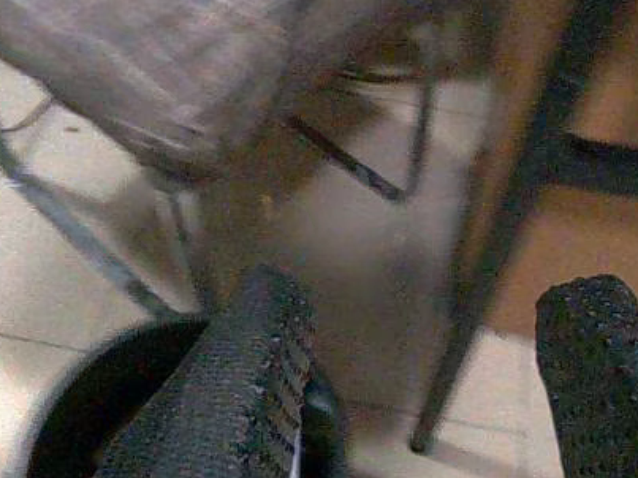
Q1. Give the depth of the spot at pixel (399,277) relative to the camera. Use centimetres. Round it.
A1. about 86 cm

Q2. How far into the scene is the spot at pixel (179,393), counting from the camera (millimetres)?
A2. about 65 mm

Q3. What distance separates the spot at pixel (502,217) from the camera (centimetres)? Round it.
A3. about 41 cm

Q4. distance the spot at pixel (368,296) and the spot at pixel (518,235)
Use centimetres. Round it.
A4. about 45 cm

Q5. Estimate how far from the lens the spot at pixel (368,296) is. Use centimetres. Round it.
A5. about 85 cm

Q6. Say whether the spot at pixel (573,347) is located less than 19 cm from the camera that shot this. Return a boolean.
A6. true

